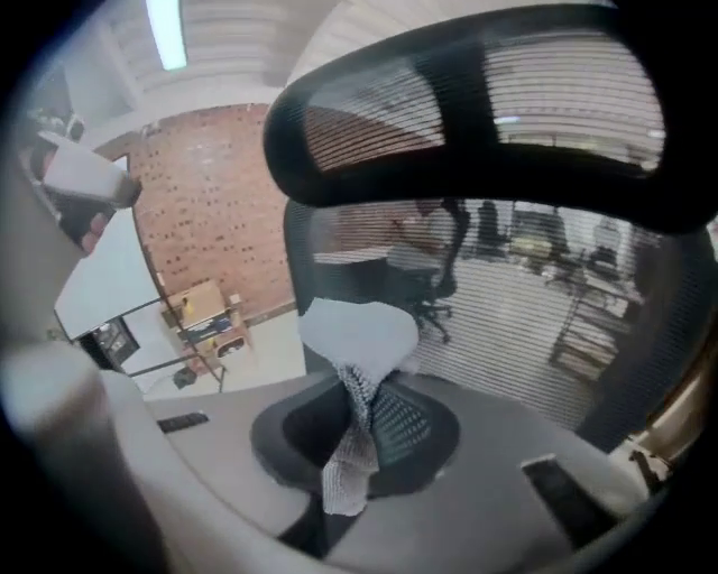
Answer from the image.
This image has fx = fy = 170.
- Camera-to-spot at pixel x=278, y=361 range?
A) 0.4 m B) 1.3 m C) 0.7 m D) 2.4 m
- B
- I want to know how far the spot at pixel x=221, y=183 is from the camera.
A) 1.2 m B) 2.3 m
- A
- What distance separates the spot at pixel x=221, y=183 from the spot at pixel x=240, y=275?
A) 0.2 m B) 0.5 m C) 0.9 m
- C
